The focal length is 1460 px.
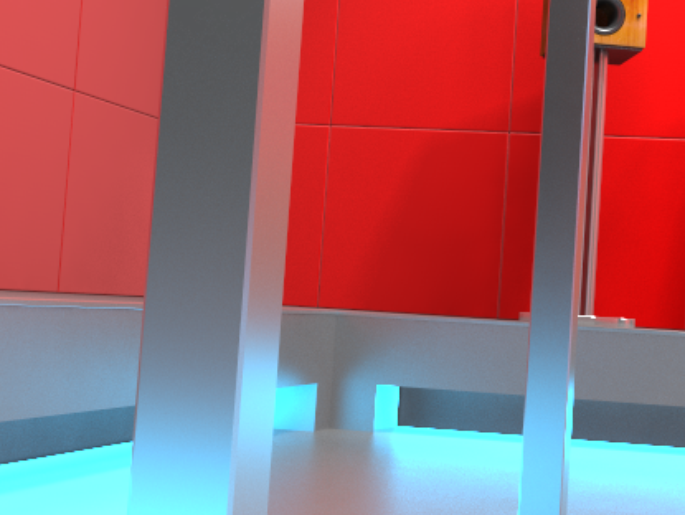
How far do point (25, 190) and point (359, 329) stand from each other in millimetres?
899

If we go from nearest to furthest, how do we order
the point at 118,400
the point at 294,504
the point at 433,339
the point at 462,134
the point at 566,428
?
the point at 566,428, the point at 294,504, the point at 118,400, the point at 433,339, the point at 462,134

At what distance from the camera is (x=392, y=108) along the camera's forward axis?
3985 mm

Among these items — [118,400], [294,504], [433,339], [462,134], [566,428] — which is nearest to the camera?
[566,428]

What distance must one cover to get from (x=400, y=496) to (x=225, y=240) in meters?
1.82

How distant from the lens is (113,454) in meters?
2.47

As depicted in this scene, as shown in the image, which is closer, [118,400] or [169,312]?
[169,312]

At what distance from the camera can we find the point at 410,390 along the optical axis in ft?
10.9

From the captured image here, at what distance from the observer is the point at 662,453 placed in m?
2.99

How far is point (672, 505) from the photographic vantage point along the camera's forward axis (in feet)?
7.04

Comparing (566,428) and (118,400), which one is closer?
(566,428)

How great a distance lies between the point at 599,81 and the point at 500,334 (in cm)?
67

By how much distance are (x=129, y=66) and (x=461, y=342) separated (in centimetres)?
139

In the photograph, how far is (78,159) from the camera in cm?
375

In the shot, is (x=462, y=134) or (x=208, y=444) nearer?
(x=208, y=444)

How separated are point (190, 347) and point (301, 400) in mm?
2764

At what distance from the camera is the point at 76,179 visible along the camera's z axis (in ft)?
12.3

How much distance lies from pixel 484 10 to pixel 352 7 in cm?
37

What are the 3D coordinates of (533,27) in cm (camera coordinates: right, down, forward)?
(51, -62, 388)

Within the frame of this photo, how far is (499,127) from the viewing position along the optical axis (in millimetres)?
3896

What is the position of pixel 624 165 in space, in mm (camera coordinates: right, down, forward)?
(740, -240, 3792)

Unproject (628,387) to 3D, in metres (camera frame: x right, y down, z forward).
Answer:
(0.59, 0.27, 2.99)

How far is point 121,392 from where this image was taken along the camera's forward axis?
7.20ft
